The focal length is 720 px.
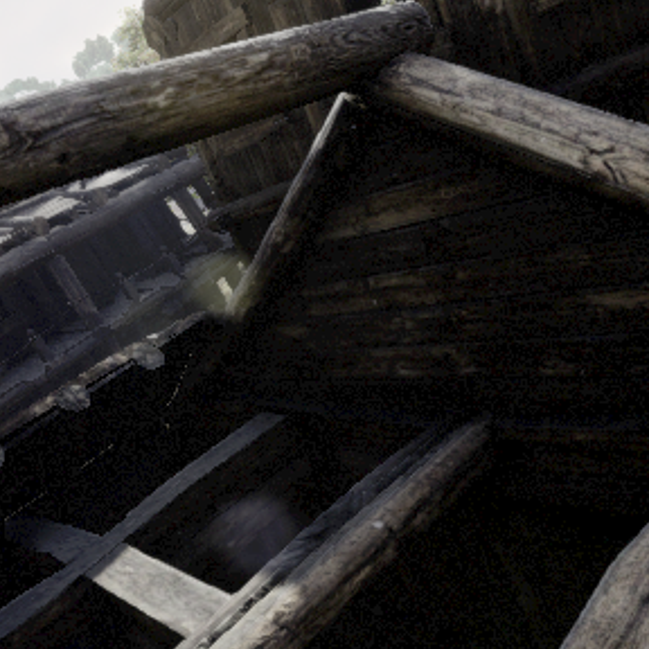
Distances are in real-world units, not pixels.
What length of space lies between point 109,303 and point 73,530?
42.5 ft

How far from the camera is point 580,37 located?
6682 mm

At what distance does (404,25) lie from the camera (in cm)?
494

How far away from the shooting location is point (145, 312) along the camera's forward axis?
55.1 ft

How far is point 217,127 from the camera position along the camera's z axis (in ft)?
13.6

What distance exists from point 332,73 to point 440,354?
2.17 metres

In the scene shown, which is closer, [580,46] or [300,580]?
[300,580]

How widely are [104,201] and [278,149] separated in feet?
28.2

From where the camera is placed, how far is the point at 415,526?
470 cm

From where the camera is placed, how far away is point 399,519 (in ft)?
15.2

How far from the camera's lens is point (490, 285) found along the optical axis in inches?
198

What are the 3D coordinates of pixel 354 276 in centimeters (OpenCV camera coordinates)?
(21, -36, 585)

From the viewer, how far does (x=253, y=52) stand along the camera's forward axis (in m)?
4.23

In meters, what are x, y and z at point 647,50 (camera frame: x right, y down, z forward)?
(2.50, -2.13, 6.32)

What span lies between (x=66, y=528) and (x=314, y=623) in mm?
3205

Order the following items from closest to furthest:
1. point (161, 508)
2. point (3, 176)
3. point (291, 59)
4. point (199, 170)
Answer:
1. point (3, 176)
2. point (291, 59)
3. point (161, 508)
4. point (199, 170)

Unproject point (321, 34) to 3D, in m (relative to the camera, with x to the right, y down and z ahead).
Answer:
(-0.05, -1.72, 4.54)

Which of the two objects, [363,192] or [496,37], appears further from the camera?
[496,37]

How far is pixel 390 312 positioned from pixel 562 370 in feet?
4.53

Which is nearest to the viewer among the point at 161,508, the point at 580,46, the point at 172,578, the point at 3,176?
the point at 3,176

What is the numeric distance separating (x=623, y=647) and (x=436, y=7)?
610cm

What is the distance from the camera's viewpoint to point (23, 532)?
6.67 metres

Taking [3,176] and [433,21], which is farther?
[433,21]
